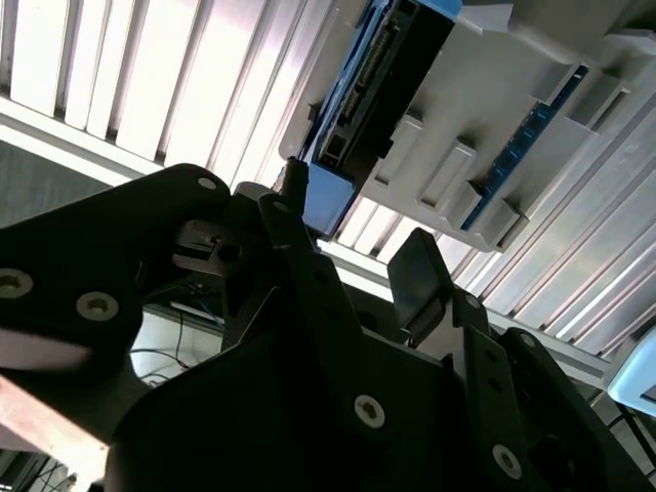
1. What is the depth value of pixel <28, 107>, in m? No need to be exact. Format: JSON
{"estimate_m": 0.31}
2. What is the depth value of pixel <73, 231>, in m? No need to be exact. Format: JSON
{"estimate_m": 0.08}
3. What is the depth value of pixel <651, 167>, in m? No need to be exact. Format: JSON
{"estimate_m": 0.32}
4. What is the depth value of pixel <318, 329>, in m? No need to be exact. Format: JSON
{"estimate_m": 0.08}
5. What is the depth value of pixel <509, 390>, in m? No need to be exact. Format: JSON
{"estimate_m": 0.09}
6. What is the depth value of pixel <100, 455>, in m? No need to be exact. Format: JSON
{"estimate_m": 0.06}
